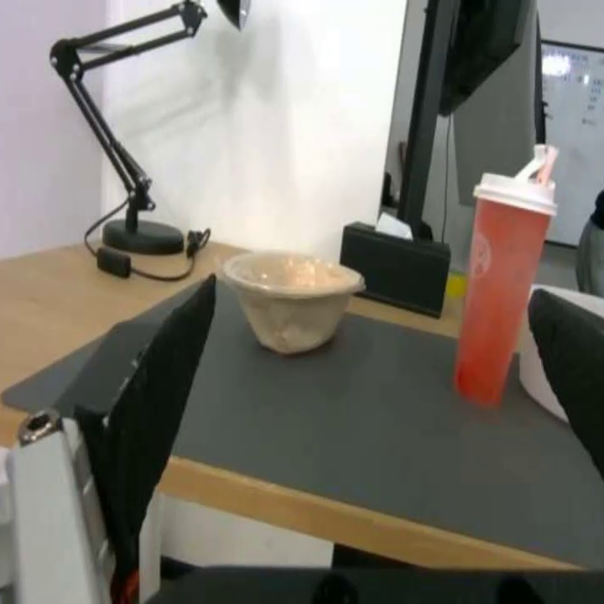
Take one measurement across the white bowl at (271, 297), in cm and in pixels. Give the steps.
Real span: about 13.5 cm
Opposite edges: (232, 286), (340, 317)
Span in pixels = sqrt((340 - 232)^2 + (317 - 286)^2) = 112 px
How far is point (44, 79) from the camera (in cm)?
85.7
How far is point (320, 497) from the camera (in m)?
0.293
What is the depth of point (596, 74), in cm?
266.0
